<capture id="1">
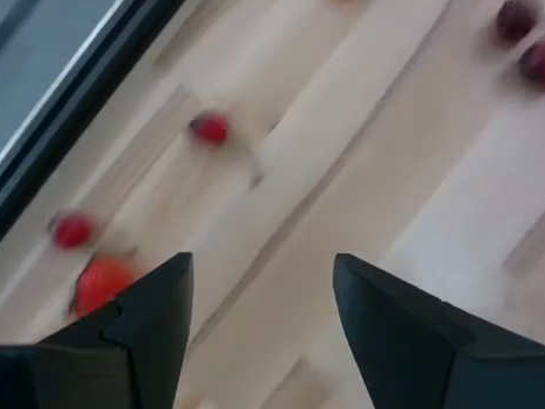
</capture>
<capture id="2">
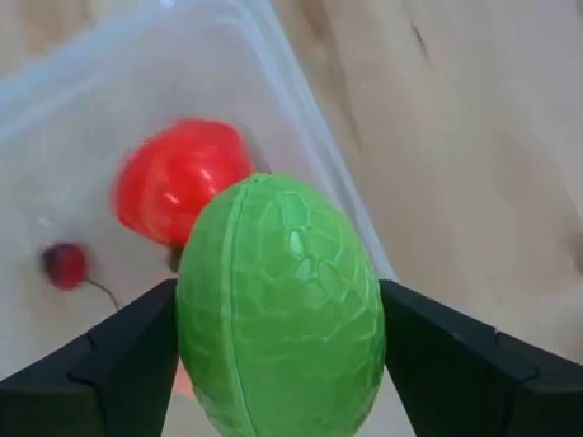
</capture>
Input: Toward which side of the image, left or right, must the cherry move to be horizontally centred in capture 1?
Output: right
